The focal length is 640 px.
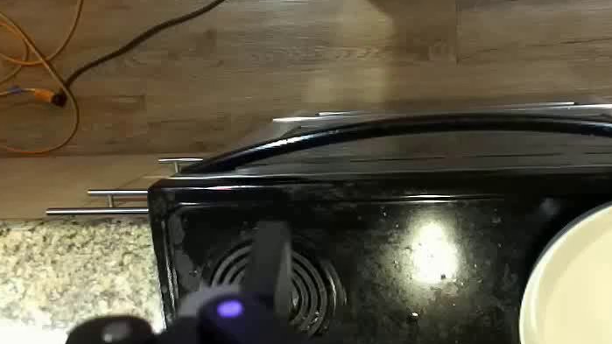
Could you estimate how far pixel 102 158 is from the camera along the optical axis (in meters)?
1.648

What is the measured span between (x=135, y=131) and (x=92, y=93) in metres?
0.146

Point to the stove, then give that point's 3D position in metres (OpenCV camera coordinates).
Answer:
(449, 335), at (0.177, 0.202, 0.776)

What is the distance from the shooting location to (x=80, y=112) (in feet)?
5.678

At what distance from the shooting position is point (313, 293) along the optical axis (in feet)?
2.594

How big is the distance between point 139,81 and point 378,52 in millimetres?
618

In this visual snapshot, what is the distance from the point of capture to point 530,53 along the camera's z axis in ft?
4.986

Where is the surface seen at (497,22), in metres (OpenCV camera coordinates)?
(0.458, -0.358, 1.517)

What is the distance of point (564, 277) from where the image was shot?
2.318 ft

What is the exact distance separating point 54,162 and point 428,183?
3.707 ft

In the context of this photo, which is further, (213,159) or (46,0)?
(46,0)

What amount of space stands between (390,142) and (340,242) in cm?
14.7

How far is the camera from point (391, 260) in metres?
0.768

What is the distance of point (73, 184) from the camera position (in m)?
1.208

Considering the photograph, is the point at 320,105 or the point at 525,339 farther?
the point at 320,105

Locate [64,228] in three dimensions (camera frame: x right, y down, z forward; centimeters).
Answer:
(-32.4, 7.6, 88.6)

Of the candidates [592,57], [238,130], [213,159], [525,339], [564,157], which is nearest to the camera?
[525,339]

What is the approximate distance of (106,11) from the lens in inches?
65.48
